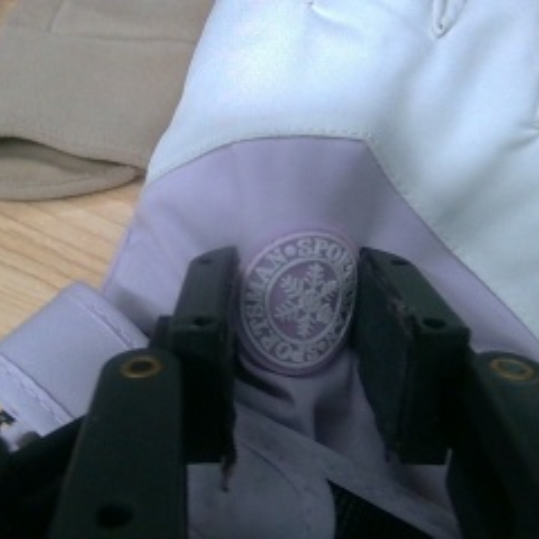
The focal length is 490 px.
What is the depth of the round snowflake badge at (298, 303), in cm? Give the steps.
True span ~ 2.6 cm
Edge pixels: (298, 234), (298, 373)
Span in pixels = 373 - 234 = 139 px
Distance = focal length * true span / span in pixels = 490 * 2.6 / 139 = 9.2 cm
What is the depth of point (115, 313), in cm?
9.3
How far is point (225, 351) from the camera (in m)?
0.073
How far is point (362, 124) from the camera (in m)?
0.101
